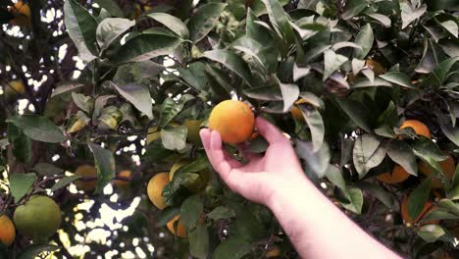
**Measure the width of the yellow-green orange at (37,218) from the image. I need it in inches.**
~3.0in

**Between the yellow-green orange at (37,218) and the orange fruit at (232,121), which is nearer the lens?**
the orange fruit

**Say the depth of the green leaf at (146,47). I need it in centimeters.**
~151.7cm

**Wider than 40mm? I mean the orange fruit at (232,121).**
yep

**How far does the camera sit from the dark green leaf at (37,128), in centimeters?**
~153.7cm

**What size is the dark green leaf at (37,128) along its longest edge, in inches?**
~3.5in

